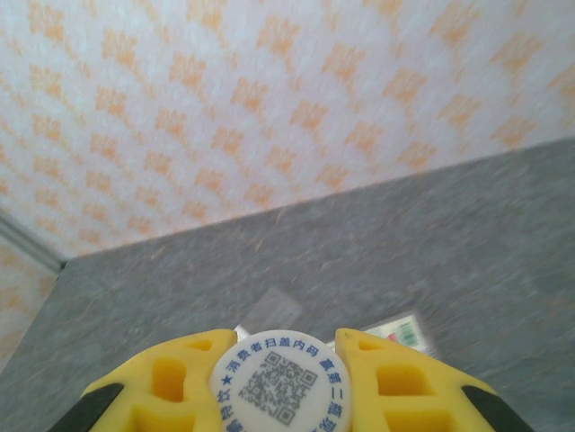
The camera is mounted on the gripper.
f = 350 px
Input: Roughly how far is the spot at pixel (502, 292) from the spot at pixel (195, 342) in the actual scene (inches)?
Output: 17.1 inches
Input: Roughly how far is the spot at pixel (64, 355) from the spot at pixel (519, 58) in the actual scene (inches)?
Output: 33.5 inches
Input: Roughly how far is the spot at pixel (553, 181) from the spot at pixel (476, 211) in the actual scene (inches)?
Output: 4.4 inches
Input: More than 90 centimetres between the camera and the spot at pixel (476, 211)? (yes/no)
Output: No
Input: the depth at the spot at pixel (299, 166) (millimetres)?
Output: 609 millimetres
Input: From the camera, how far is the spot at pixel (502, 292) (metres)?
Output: 0.411 metres
